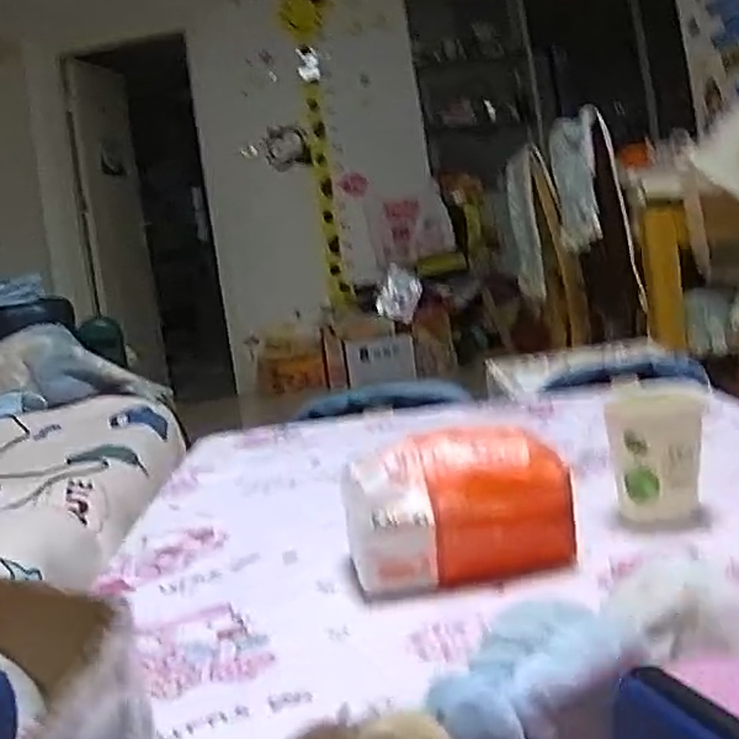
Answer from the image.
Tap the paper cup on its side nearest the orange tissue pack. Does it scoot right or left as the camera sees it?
Right
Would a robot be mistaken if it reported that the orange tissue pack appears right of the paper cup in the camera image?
Yes
